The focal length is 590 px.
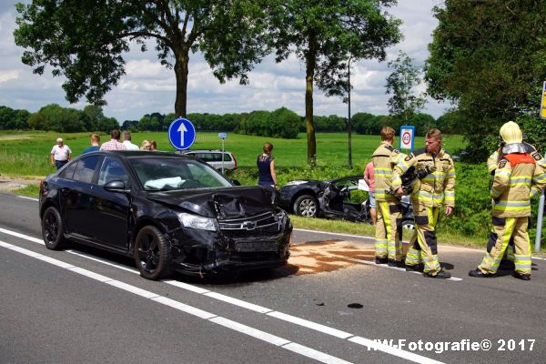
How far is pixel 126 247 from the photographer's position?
7027 mm

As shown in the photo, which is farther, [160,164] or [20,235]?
[20,235]

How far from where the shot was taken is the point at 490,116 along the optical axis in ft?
82.4

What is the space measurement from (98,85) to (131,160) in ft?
67.1

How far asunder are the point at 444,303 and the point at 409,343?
1.37m

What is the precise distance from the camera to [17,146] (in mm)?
67500

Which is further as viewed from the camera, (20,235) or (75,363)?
(20,235)

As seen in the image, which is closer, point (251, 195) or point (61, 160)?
point (251, 195)

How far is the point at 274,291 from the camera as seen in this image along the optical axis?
20.5ft

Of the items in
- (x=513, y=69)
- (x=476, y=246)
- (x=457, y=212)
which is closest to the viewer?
(x=476, y=246)

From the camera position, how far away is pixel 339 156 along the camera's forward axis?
59.6 meters

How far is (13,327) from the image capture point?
4996 millimetres

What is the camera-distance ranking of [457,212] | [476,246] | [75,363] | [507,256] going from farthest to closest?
[457,212] → [476,246] → [507,256] → [75,363]

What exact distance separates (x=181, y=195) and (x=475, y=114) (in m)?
21.3

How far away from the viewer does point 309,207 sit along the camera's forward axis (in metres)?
14.0

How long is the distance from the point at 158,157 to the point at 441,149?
11.8ft

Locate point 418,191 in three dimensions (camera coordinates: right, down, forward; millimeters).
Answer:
(1749, 115, 7074)

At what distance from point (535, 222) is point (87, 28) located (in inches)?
759

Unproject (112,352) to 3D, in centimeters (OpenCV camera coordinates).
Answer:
(-120, 128, 439)

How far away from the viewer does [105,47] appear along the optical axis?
25.7 meters

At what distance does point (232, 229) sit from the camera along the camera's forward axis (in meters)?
6.31

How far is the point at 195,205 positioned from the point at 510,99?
67.9 feet

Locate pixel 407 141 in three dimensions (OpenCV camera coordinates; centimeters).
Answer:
(456, -138, 1995)
